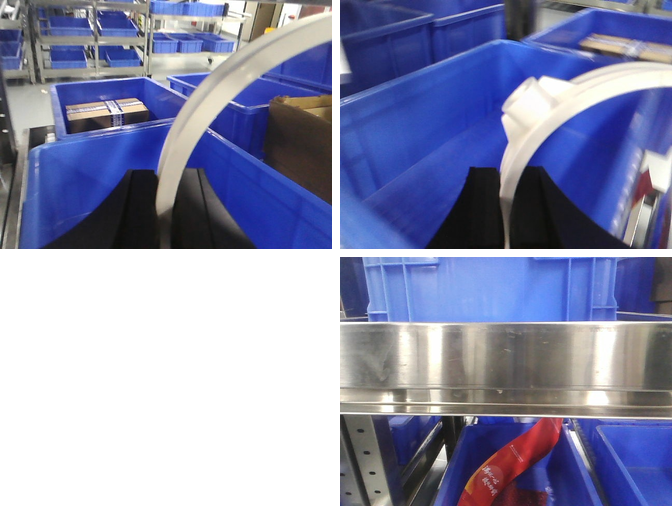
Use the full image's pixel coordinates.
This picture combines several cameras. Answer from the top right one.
How far back from the lens is the similar white curved strip at <589, 93>? (in centimeters) Answer: approximately 12.1 centimeters
Along the viewing direction, how far away is the blue bin at <418, 119>? (in centimeters) Answer: approximately 42.8 centimeters
How far away does the PVC pipe at <529, 101> sit from the point where this was shot? (in centimeters) Answer: approximately 11.8 centimeters
Determine the distance from the PVC pipe at <529, 101> to the similar white curved strip at <589, 93>. (in centimeters) Answer: approximately 2.8 centimeters
Is it the point at <545, 156> or the point at <497, 60> that's farther from the camera? Answer: the point at <497, 60>
